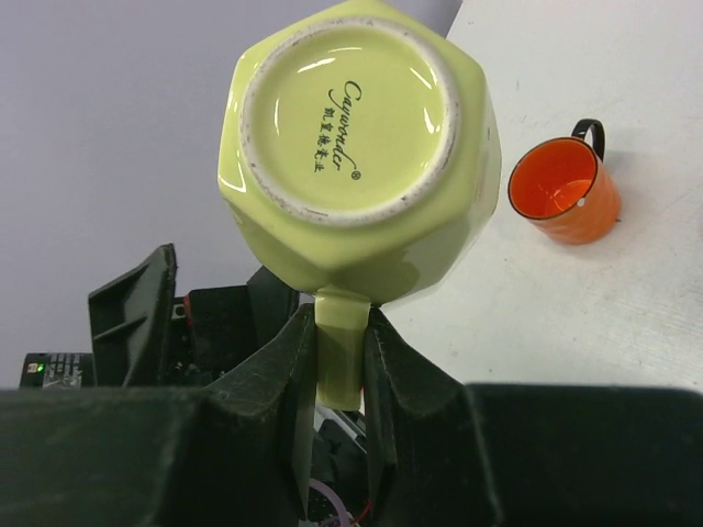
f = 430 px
Q: The spot at (571, 337) farther than the spot at (413, 266) by in cm?
A: 33.2
Q: Tell me how far into the scene the spot at (376, 35) sits, measured from the camera. [cm]
A: 10.1
Q: Check whether the distance from the camera to the spot at (75, 176) is below 22 cm. Write 1 for yes and 0 for no.
A: 0
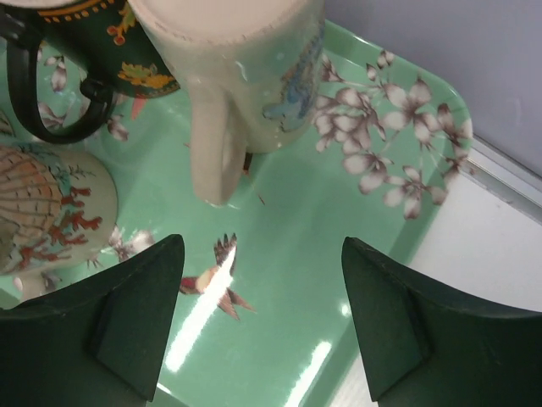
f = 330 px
Q: The spot at (49, 103) farther than the spot at (398, 393) by in cm?
A: 17.4
Q: Tell me how far into the scene the spot at (211, 250) sits, measured from the camera. [cm]
A: 25.0
Q: Check whether the distance from the camera to the spot at (378, 326) is below 20 cm. Write 1 for yes and 0 for no.
A: 1
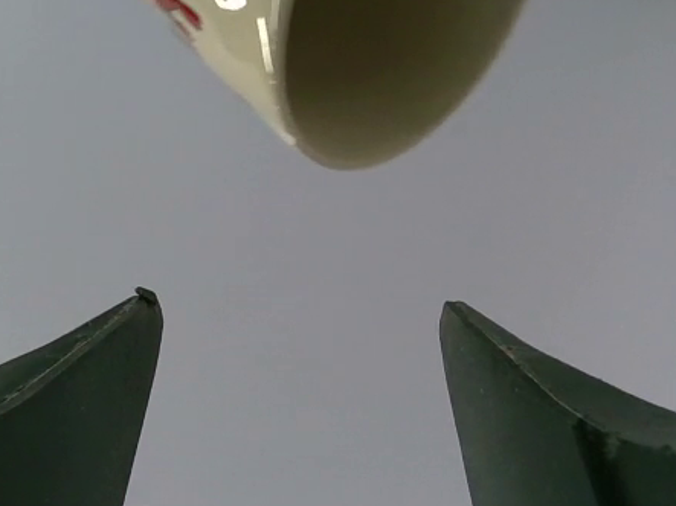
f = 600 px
Q: Tell me how far into the scene the spot at (447, 134) sits, measured from the camera. [cm]
A: 64.5
Q: Check whether the distance from the camera to the spot at (179, 276) is below 160 cm. Write 1 for yes and 0 for no.
A: 1
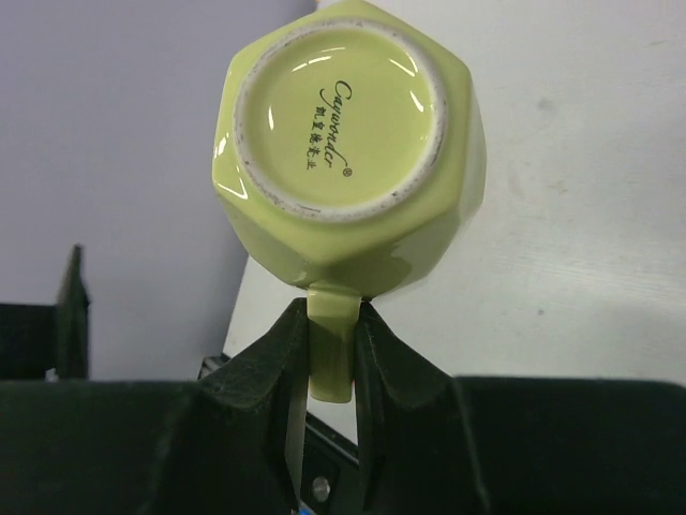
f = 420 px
Q: Tell me how far into the scene the spot at (367, 88) sits, measured from the camera. [cm]
A: 10.1
Q: Check whether the distance from the camera to the spot at (600, 199) is below 18 cm. Write 1 for yes and 0 for no.
A: 0
